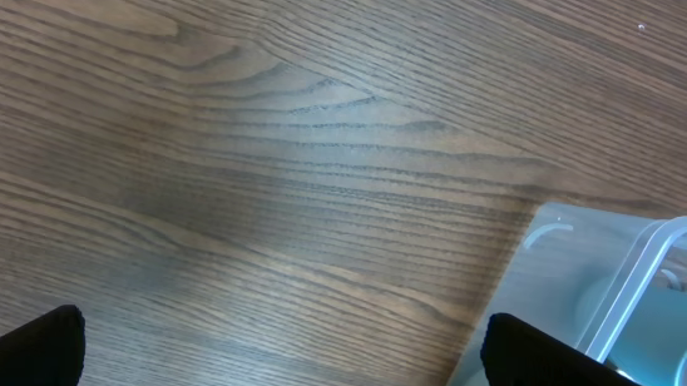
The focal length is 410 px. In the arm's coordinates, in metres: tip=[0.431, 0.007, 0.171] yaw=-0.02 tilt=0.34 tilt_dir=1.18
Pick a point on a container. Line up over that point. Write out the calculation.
Container: pixel (591, 252)
Going straight down, the gripper lands at: (252, 197)
Error right in the image ~ 0.254 m
Error up in the image ~ -0.046 m
Image right, in the arm's axes = (cos(yaw), sin(yaw)) = (cos(-0.02), sin(-0.02)) = (1.000, -0.020)
Image up, in the arm's axes = (-sin(yaw), cos(yaw)) = (0.020, 1.000)
Move = error right * image right + error up * image up = 0.254 * (1.000, -0.020) + (-0.046) * (0.020, 1.000) = (0.253, -0.051) m
Goal = tip + move = (0.431, 0.007) + (0.253, -0.051) = (0.684, -0.044) m
Length of the move = sqrt(0.253**2 + (-0.051)**2) = 0.258 m
Lined up before the move (within 0.02 m)? 0.258 >= 0.02, so no
